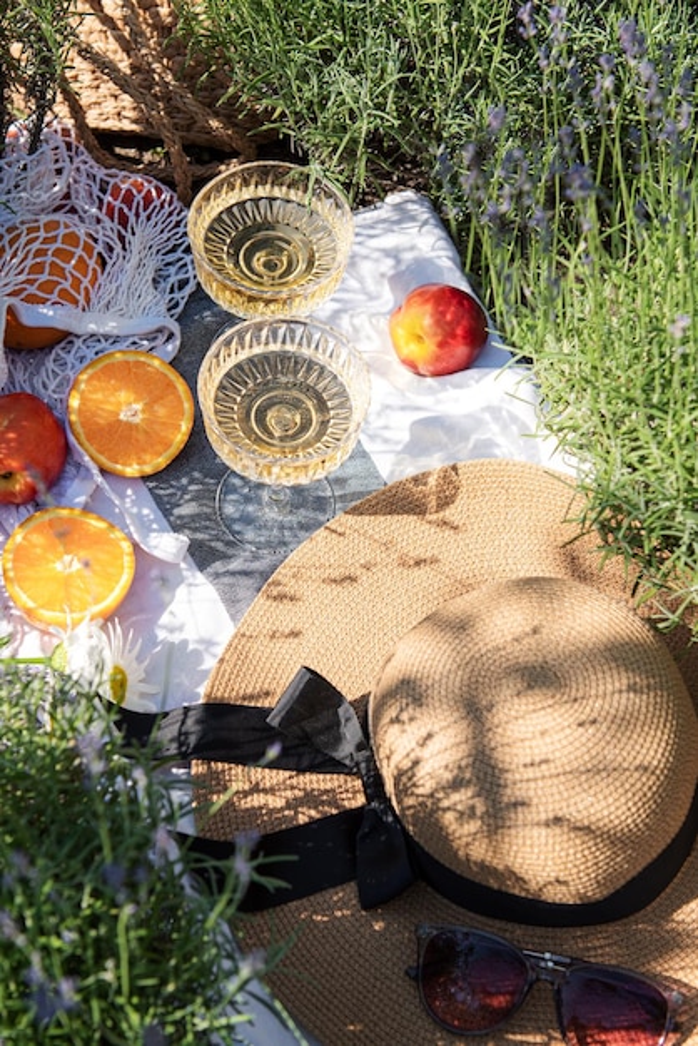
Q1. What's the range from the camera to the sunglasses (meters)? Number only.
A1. 1.039

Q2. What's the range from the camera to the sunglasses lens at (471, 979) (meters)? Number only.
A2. 1.036

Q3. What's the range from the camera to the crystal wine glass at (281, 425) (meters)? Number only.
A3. 1.196

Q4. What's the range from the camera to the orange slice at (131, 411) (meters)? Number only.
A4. 1.229

